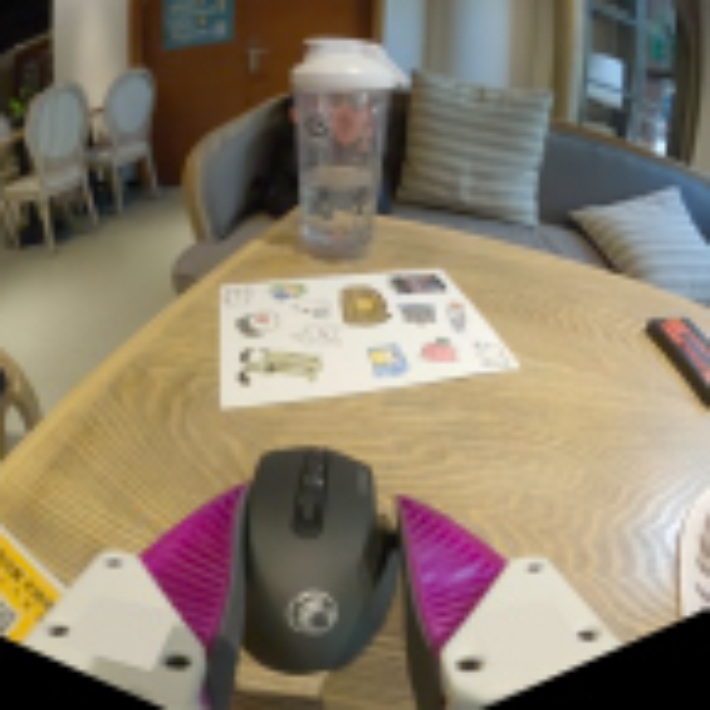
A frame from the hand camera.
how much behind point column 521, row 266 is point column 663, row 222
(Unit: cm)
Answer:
about 52.6 cm
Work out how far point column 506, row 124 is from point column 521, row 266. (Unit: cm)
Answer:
about 86.8 cm
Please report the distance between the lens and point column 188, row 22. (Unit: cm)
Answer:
about 220.2 cm
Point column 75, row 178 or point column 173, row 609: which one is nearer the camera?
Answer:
point column 173, row 609
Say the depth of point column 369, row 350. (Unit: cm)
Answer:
about 32.1 cm
